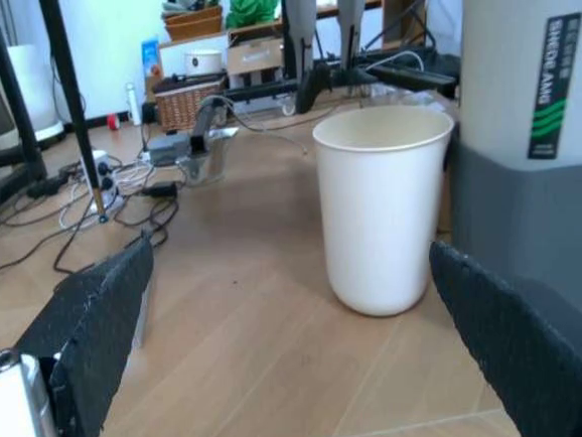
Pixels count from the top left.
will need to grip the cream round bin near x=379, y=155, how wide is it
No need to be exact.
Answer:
19 cm.
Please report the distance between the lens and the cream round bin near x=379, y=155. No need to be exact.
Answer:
47 cm.
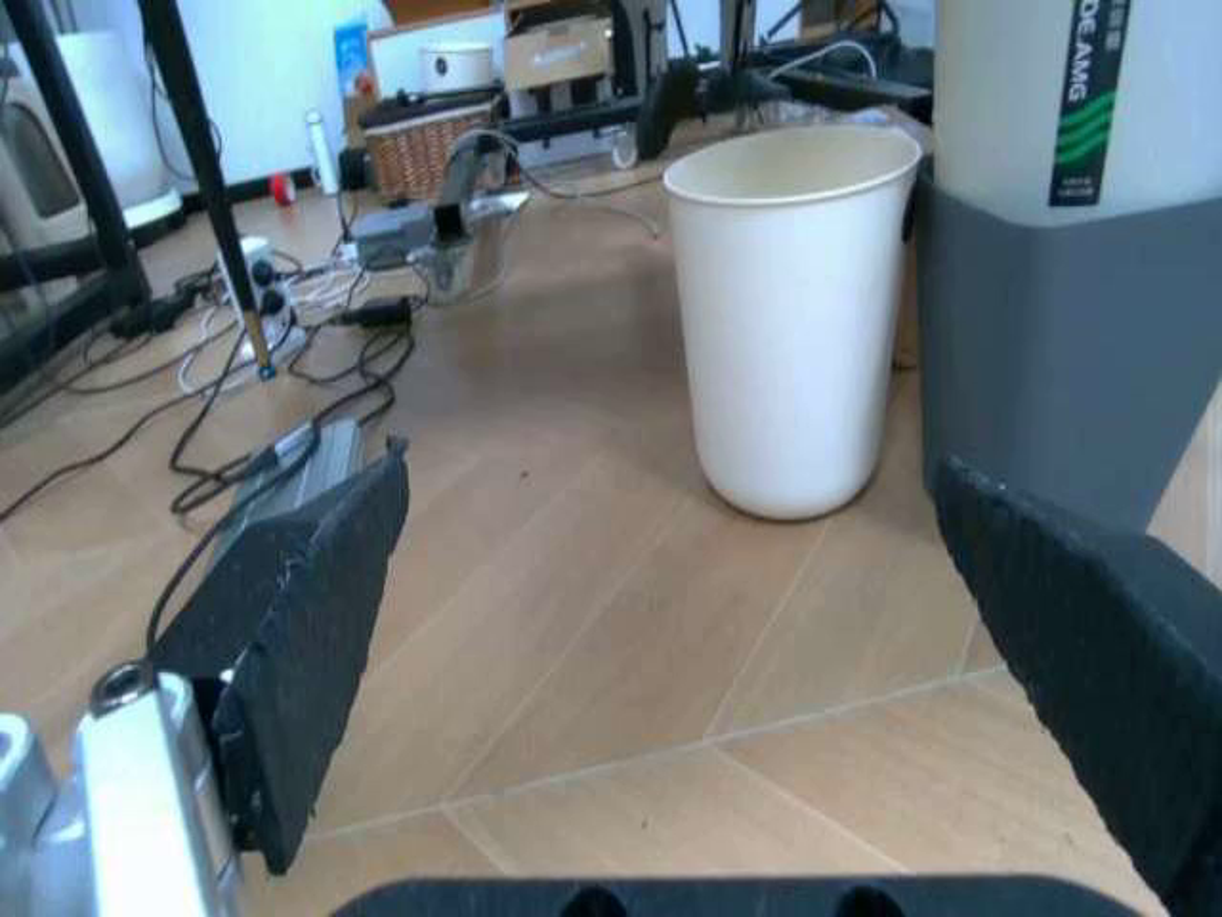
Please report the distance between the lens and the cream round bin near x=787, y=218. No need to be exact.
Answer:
48 cm.
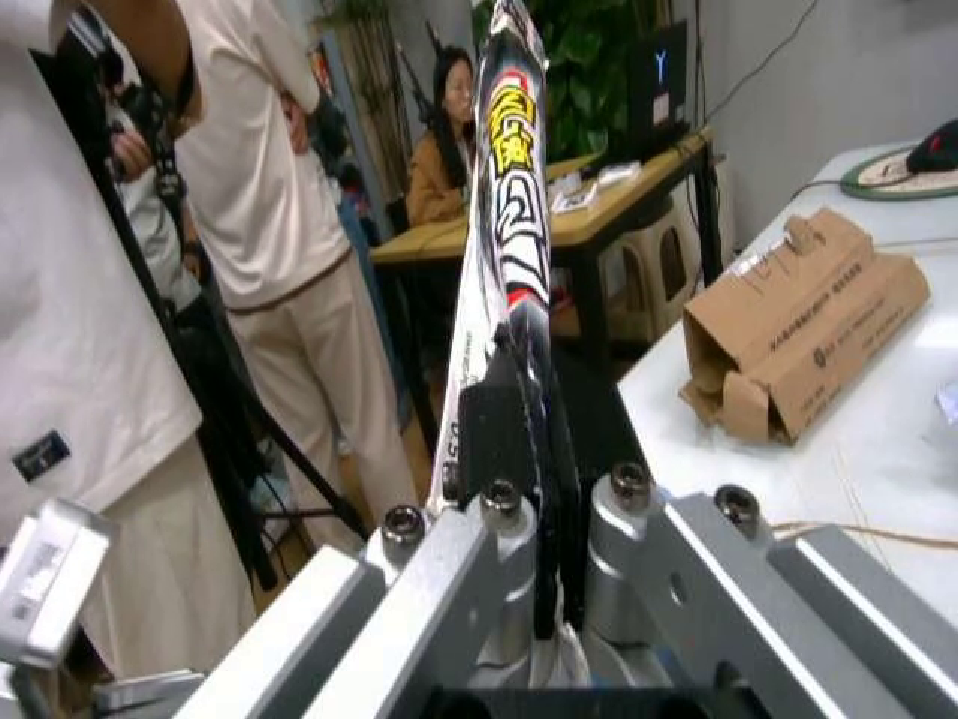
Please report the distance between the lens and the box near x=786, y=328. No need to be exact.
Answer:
38 cm.
